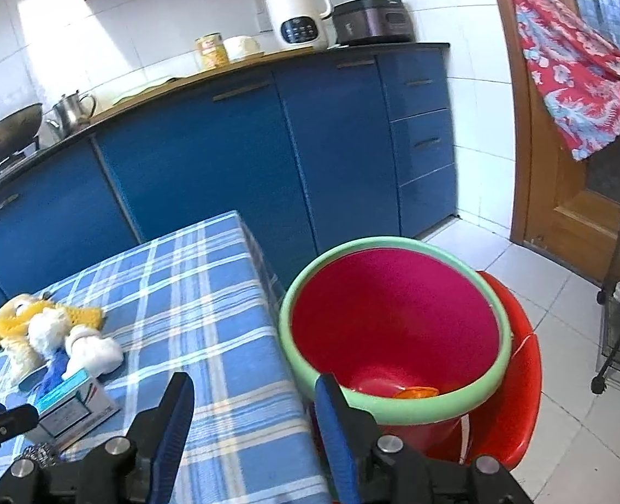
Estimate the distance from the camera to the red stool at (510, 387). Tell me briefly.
Its depth is about 28.6 cm.

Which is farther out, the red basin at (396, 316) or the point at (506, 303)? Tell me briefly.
the red basin at (396, 316)

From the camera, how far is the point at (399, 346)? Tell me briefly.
49.0 cm.

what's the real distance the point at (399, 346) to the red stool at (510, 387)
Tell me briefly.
21.8 cm

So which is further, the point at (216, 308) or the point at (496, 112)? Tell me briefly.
My answer is the point at (496, 112).

